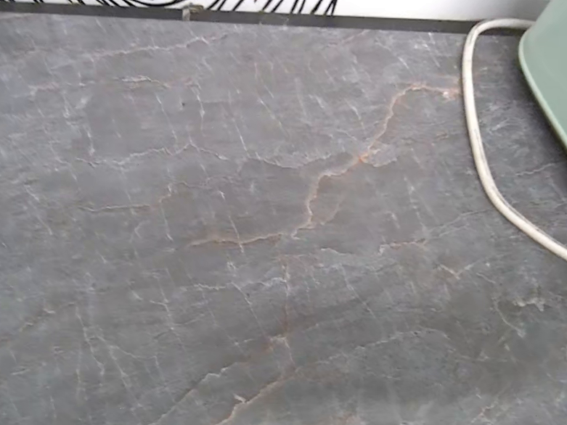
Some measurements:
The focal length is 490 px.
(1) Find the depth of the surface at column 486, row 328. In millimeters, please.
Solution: Depth: 304 mm.
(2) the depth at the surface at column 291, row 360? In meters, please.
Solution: It's roughly 0.272 m from the lens.
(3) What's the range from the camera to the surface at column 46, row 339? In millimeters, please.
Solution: 255 mm from the camera.
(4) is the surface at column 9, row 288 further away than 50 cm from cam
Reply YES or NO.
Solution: NO.
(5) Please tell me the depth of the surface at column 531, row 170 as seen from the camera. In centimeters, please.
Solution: Close to 37.3 cm.
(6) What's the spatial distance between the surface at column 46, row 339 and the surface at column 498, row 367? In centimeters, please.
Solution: It's about 26.5 cm.
